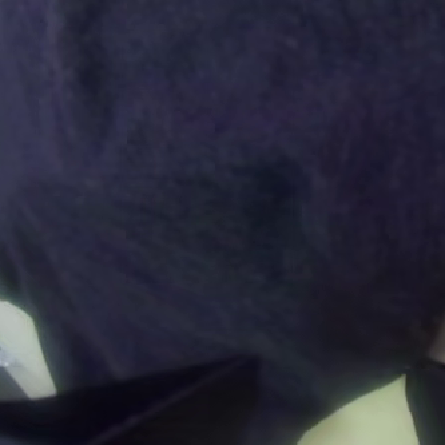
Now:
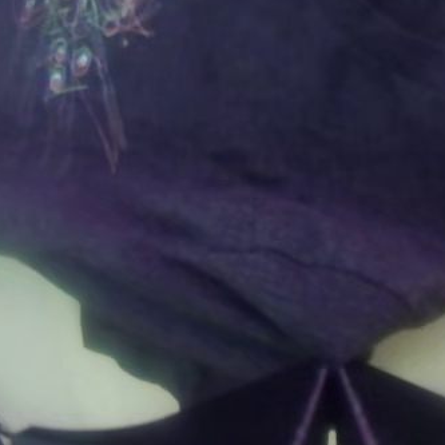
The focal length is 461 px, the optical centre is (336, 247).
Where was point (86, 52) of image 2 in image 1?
out of view
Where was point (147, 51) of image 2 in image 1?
out of view
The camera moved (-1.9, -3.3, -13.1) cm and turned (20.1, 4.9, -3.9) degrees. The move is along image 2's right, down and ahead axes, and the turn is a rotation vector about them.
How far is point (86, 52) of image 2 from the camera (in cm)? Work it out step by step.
Match in image 1: out of view, so can't triangulate
Depth: about 23.7 cm
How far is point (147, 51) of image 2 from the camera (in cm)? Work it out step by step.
Match in image 1: out of view, so can't triangulate
Depth: about 22.1 cm
